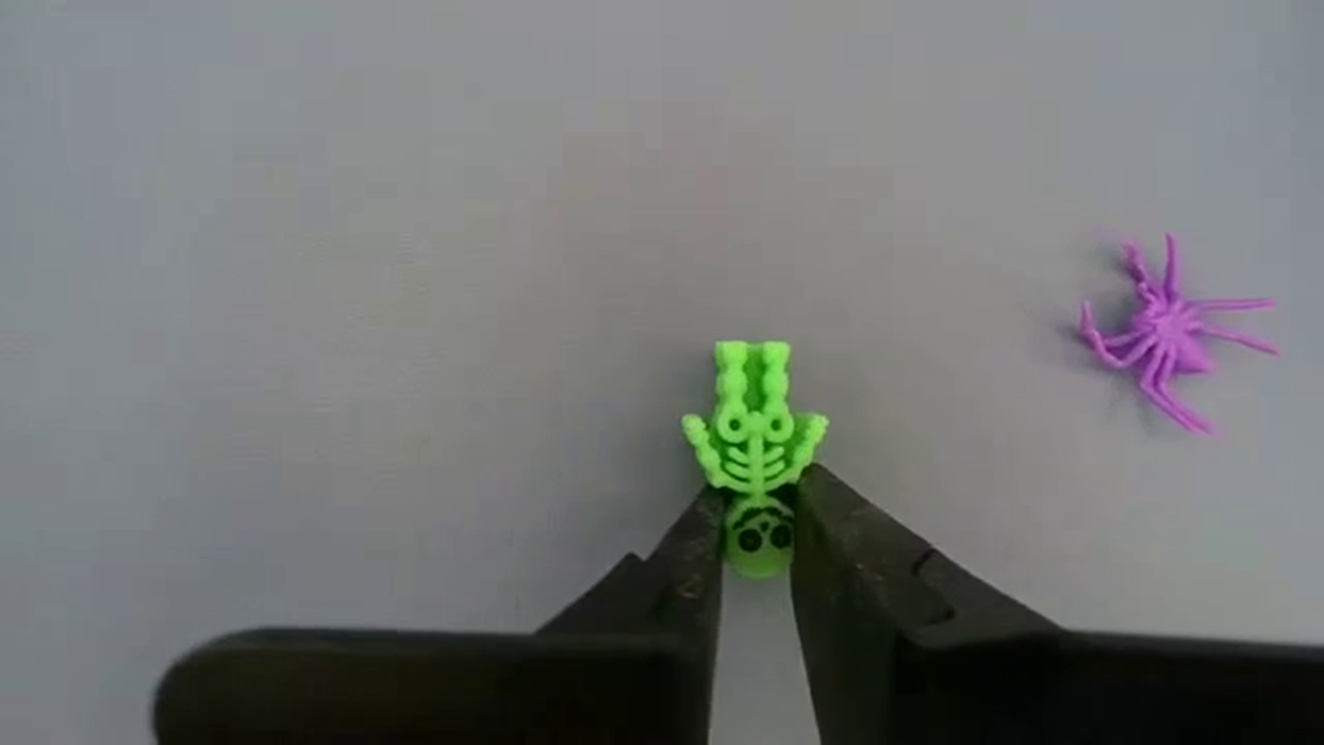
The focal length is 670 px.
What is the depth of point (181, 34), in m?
0.091
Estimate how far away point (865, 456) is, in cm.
11.4
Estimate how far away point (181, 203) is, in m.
0.091
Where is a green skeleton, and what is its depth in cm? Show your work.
Pixel: (760, 439)
Opposite edges: (686, 438), (804, 470)
Span in the image = √((804 - 686)² + (470 - 438)²) = 122 px
Real span ≈ 1.8 cm
Depth = focal length × real span / span in the image = 670 × 1.8 / 122 = 9.9 cm
